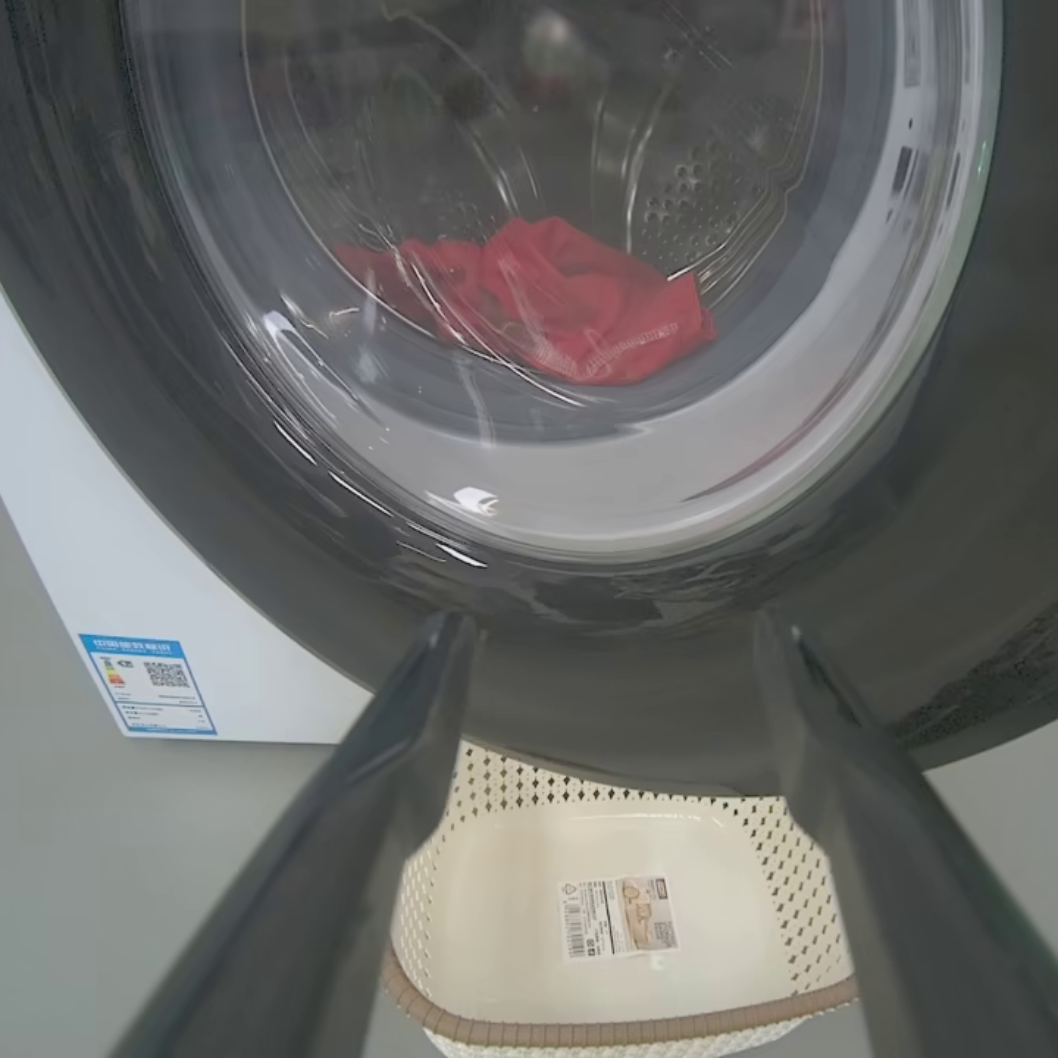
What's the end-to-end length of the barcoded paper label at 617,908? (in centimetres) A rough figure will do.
8 centimetres
